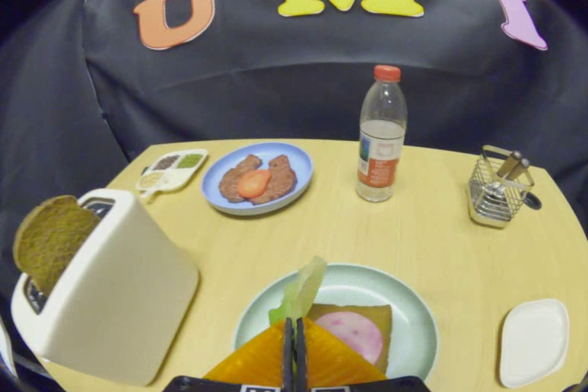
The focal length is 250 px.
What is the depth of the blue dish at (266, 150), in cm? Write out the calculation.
Real size ≈ 20.9 cm
Edges: (203, 192), (312, 165)
Size in the image = sqrt((312 - 203)^2 + (192 - 165)^2) = 112 px
Depth = focal length * real size / size in the image = 250 * 20.9 / 112 = 46.7 cm
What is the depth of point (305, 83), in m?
0.552
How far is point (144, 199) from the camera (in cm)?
46.3
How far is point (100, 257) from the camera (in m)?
0.149
